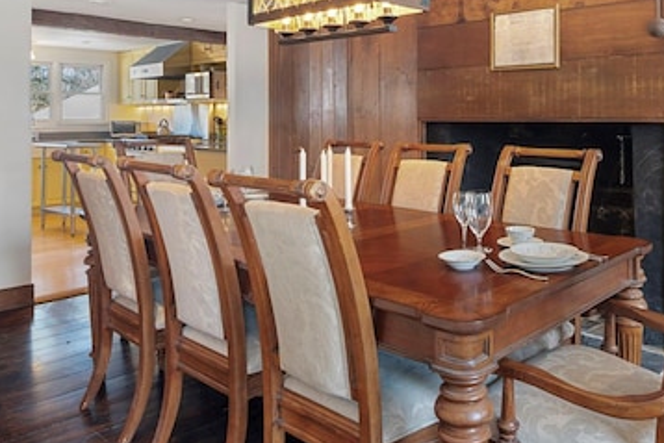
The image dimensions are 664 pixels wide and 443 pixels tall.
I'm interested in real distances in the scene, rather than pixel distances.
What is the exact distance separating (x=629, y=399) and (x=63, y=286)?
452 centimetres

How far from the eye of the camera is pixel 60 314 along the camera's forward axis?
14.5 ft

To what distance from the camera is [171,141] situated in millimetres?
8536

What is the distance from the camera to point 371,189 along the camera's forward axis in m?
4.61

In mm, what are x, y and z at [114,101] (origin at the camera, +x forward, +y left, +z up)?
(10676, 3134, 1744)

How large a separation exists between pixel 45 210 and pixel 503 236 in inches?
251

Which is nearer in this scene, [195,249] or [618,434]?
[618,434]

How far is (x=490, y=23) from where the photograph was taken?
3.96 m

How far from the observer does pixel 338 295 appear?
1.56 meters

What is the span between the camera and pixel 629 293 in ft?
6.82

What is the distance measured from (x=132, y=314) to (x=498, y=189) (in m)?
1.55

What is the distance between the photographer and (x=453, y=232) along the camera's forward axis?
2.49m

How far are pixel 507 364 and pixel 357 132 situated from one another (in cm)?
341

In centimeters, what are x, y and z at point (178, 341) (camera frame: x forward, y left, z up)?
(238, 50, -40)

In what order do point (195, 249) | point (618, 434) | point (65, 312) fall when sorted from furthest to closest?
point (65, 312) > point (195, 249) > point (618, 434)

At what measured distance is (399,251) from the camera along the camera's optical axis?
7.03ft

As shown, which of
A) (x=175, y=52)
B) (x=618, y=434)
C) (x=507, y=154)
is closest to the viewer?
(x=618, y=434)

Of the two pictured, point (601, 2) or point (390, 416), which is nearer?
point (390, 416)

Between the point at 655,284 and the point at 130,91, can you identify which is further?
the point at 130,91

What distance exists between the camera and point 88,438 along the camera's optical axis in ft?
8.65

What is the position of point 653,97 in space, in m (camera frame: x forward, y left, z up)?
(3.26, -1.56, 0.60)

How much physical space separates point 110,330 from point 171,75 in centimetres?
724

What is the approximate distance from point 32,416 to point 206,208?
148cm
